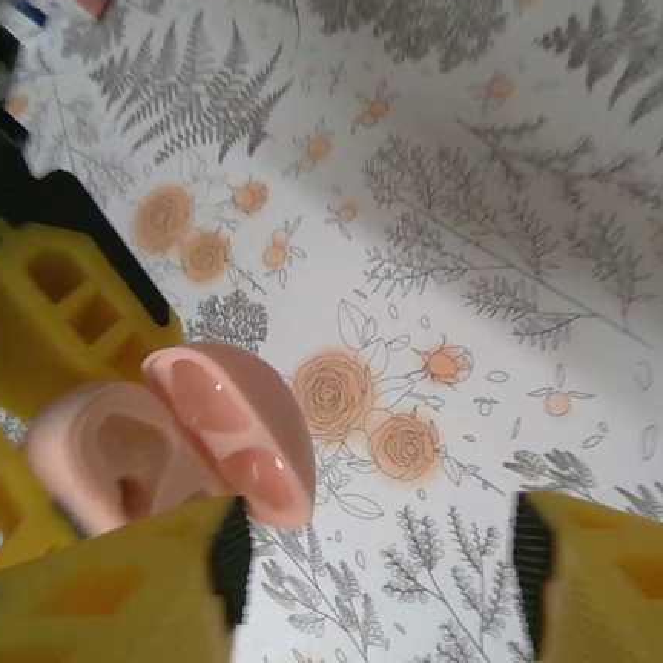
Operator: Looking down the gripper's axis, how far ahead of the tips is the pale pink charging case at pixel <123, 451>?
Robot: about 1.5 cm
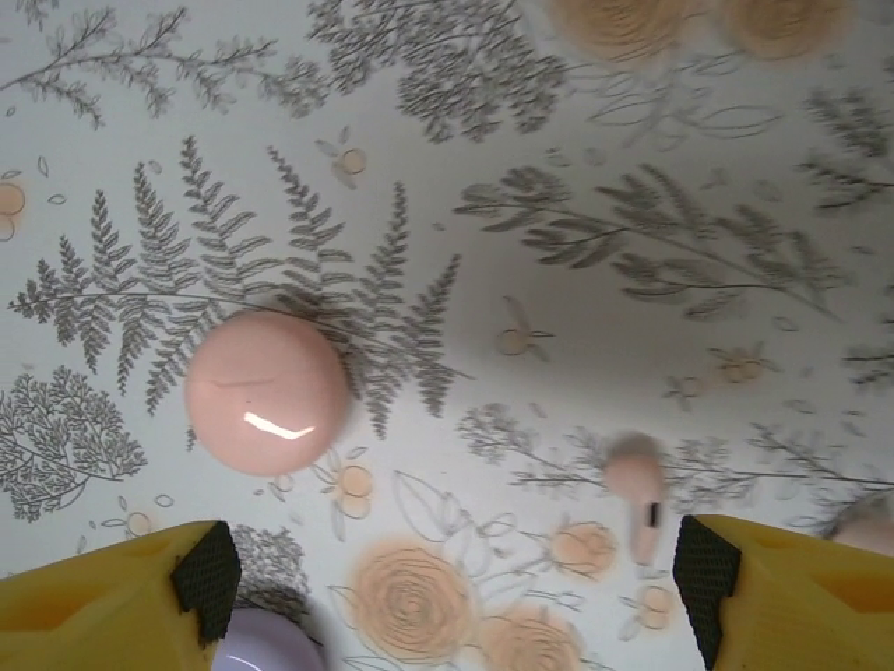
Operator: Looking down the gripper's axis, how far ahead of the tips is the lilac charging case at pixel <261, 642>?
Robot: about 4.2 cm
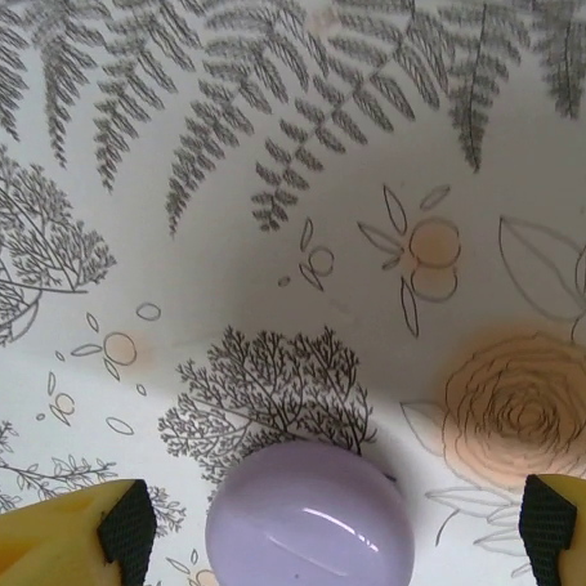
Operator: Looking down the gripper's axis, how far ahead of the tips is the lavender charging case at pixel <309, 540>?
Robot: about 0.8 cm
